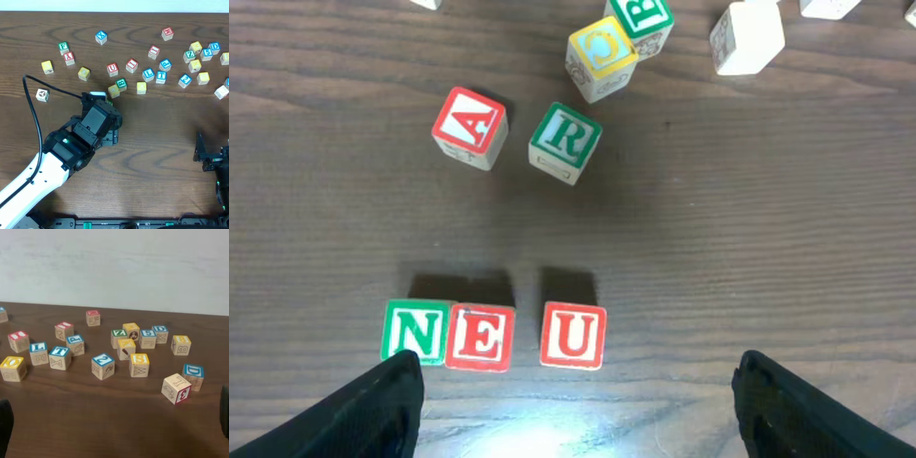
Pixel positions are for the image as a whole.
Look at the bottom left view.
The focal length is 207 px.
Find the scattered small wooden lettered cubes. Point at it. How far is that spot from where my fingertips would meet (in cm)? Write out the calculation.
Where the fingertips would meet: at (114, 418), depth: about 9.5 cm
Scattered small wooden lettered cubes: at (139, 364), depth: about 34.8 cm
Forward = object depth - fingertip depth = 34.8 - 9.5 = 25.3 cm
Right of the fingertips: about 4.0 cm
Down from the fingertips: about 0.1 cm
Straight-line distance = sqrt(forward^2 + right^2 + down^2) = sqrt(25.3^2 + 4.0^2 + 0.1^2) = 25.6 cm
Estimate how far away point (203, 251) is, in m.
0.521
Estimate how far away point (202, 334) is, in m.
0.501
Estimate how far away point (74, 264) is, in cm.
56.2
